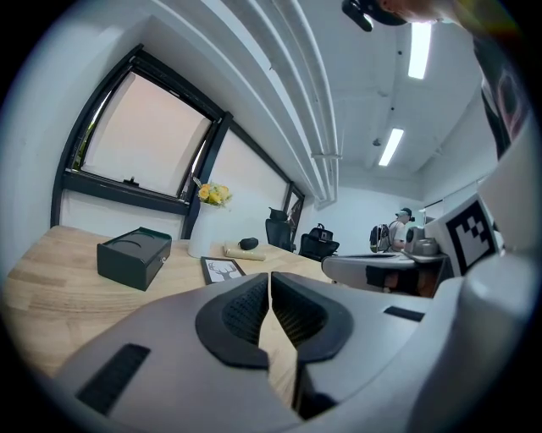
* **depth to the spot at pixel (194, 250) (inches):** 19.0
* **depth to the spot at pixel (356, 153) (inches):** 104.8
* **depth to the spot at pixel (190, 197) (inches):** 34.5
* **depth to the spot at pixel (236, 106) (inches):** 34.4
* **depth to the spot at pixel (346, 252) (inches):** 121.6
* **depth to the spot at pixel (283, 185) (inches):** 87.5
